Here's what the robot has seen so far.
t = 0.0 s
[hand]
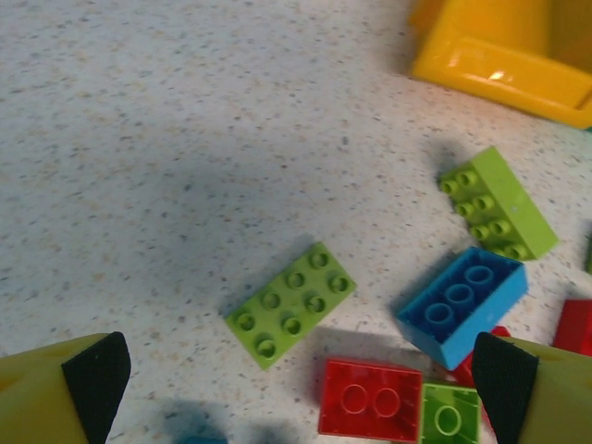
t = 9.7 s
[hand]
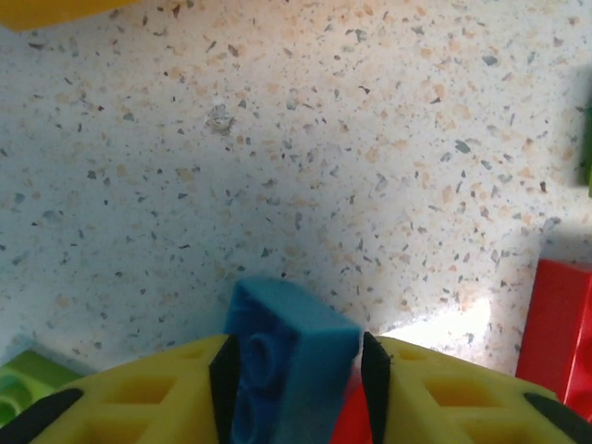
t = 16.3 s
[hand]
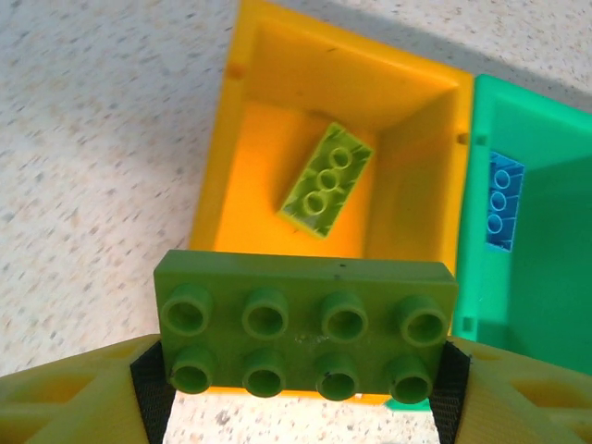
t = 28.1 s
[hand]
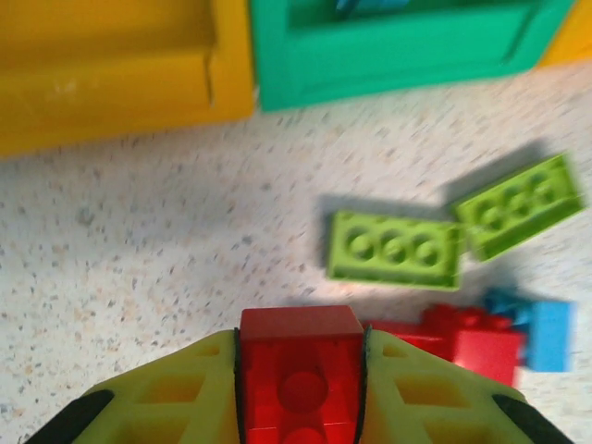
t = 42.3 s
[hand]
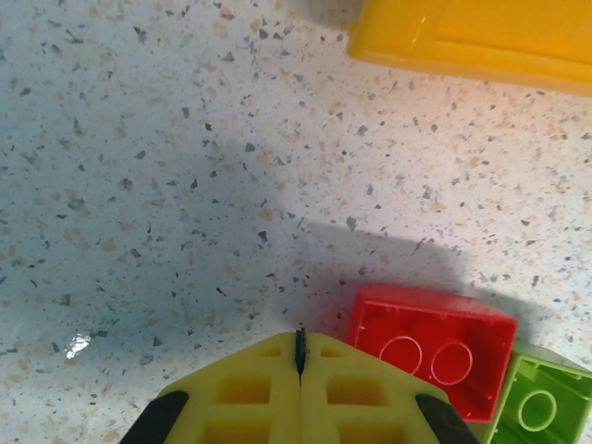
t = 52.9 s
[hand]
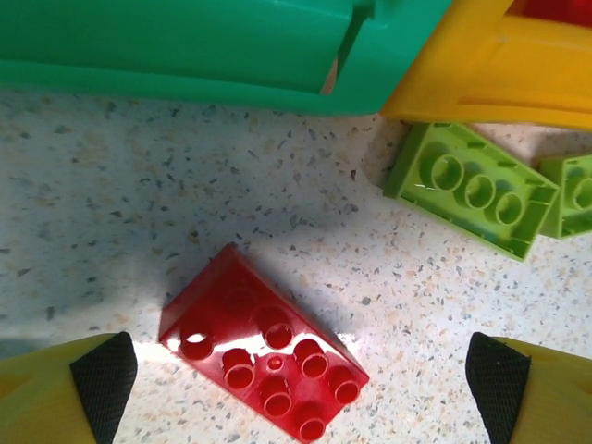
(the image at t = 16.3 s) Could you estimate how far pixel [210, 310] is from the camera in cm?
7.7
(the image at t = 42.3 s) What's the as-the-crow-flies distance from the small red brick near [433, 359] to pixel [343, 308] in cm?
3.0
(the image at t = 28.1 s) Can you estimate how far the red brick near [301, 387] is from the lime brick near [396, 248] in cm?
10.7
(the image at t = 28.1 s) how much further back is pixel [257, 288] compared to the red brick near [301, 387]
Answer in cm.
9.3
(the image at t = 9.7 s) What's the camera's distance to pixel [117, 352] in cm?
11.0
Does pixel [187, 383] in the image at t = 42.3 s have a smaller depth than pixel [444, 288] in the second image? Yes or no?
yes
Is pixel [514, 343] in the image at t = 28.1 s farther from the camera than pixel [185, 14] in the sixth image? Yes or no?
yes
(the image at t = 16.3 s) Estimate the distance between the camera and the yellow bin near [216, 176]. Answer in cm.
14.2
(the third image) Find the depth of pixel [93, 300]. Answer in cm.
19.6
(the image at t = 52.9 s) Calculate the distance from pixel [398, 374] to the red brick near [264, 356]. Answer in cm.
6.9
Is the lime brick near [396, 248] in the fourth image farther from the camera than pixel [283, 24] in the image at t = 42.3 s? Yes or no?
yes
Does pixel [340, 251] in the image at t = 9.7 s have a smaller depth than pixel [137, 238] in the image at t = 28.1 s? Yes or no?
yes
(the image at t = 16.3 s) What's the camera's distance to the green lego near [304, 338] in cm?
8.1
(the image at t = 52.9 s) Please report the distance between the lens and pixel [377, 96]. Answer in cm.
8.3
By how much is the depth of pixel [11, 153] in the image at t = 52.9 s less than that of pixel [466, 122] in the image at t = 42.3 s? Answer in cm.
2.1
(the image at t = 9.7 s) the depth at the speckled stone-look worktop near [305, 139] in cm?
10.5
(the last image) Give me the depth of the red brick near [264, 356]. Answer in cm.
10.9
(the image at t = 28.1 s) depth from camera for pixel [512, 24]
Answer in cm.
13.8
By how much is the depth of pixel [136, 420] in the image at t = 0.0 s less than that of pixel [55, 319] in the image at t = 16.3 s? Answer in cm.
2.5
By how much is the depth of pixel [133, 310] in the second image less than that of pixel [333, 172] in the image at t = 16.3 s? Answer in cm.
10.4
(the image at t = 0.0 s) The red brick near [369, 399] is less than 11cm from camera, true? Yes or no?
no
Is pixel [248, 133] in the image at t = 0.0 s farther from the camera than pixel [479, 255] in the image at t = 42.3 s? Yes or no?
yes
